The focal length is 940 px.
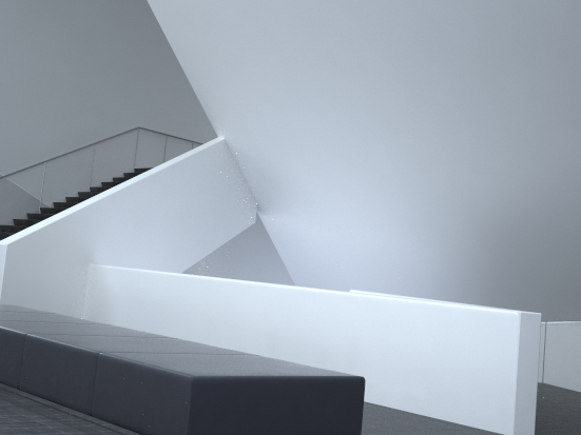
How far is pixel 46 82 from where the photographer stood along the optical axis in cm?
2181

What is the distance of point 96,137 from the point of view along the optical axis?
76.3 ft

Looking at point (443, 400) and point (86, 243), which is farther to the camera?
point (86, 243)

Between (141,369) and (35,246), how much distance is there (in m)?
7.78

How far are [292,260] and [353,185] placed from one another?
566 cm

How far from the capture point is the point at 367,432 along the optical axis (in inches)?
308

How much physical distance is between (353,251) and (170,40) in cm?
514

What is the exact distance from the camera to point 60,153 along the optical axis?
2231 cm

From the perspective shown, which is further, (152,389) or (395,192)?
(395,192)

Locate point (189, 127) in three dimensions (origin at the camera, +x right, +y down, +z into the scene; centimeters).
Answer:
(-285, -253, 2622)

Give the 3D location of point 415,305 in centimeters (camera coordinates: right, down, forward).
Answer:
(124, 87, 937)

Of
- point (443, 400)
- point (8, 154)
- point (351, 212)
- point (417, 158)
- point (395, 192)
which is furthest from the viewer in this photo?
point (8, 154)

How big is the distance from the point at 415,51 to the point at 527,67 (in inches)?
65.7

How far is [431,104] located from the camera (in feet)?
38.5

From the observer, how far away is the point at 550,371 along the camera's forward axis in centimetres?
1375

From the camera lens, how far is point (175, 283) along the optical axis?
1265 centimetres

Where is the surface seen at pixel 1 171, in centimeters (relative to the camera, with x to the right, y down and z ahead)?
(-649, -104, 2088)

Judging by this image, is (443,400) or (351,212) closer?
(443,400)

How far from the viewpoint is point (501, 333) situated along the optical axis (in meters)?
8.56

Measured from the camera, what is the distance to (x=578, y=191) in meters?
10.9

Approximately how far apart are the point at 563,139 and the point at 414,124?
8.30 ft

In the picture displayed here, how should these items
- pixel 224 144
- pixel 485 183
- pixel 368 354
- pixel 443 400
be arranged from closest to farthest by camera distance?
pixel 443 400, pixel 368 354, pixel 485 183, pixel 224 144

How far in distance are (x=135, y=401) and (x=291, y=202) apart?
12.1 meters
